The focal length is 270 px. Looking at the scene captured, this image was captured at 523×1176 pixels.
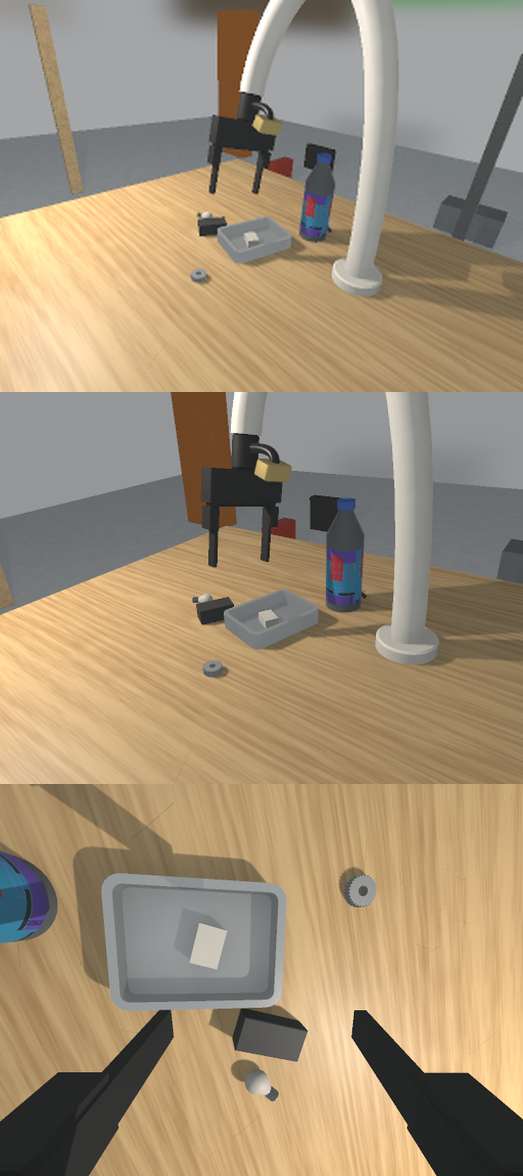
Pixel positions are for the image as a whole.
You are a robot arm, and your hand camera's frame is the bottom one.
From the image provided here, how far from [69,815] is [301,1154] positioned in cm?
39.3

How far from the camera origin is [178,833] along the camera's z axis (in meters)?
0.218

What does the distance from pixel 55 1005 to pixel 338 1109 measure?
302mm

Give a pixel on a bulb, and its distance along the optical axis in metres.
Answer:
[260, 1085], 0.258 metres

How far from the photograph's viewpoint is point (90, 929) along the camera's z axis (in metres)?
0.221

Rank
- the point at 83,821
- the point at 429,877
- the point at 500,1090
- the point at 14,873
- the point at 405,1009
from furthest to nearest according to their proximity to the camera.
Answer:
the point at 500,1090 > the point at 405,1009 > the point at 429,877 > the point at 83,821 > the point at 14,873

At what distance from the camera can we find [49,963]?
221 mm

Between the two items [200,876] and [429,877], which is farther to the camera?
[429,877]

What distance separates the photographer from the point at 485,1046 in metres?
0.334

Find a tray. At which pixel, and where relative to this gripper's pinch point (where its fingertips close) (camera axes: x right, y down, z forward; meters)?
(168, 936), offset (-0.080, -0.061, 0.084)

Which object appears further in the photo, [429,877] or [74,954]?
[429,877]

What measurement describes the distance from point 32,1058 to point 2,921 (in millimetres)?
134

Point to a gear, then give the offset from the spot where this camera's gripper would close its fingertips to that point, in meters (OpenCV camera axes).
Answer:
[366,891], offset (0.097, -0.106, 0.105)

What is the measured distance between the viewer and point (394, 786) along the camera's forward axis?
24.4cm

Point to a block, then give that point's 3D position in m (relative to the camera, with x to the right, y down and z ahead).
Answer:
(208, 946), at (-0.044, -0.028, 0.224)

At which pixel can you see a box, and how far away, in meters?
(269, 1034), 0.243 meters

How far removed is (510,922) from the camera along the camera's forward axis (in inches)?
11.83

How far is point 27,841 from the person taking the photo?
20.1cm

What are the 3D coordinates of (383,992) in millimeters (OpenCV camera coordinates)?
(130, 13, 289)

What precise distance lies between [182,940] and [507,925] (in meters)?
0.347

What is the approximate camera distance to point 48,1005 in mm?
228

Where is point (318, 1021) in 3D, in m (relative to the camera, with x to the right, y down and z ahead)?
(0.060, 0.043, 0.281)
